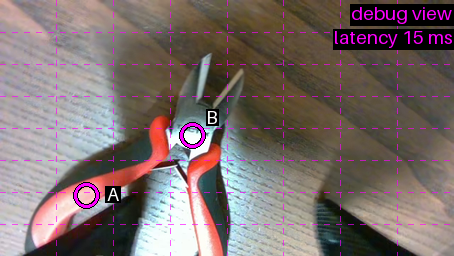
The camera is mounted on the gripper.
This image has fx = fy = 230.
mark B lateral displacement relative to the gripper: 0.010 m left
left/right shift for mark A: 0.049 m left
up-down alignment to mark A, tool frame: 0.016 m up
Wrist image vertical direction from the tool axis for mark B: up
